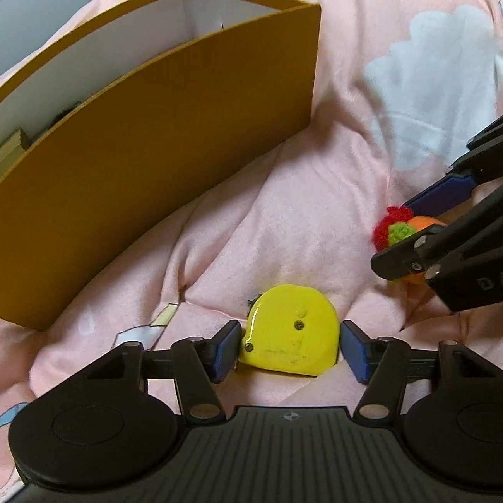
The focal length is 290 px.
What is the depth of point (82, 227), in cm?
12.6
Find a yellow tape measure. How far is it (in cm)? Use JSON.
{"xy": [291, 335], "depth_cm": 13.5}
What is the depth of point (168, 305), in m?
0.156
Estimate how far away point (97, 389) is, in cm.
5.8
